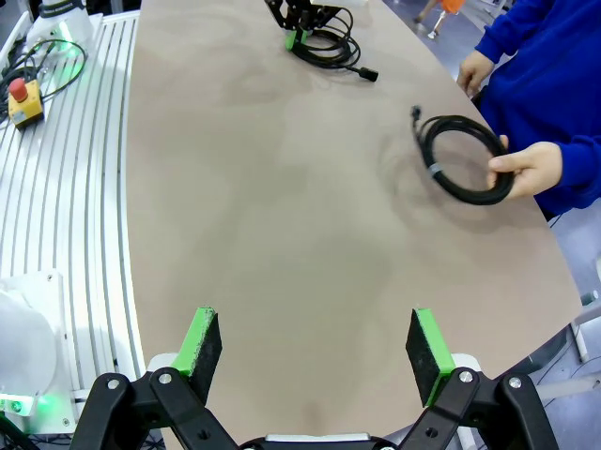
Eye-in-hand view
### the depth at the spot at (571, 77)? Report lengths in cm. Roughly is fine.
approx. 44 cm

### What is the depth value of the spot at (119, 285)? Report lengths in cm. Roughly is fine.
approx. 45 cm

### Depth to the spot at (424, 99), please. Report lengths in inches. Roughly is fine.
approx. 21 in

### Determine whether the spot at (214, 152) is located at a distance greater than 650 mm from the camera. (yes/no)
no

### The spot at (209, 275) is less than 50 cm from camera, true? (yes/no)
yes

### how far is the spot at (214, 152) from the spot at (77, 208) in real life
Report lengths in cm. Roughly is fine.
approx. 29 cm

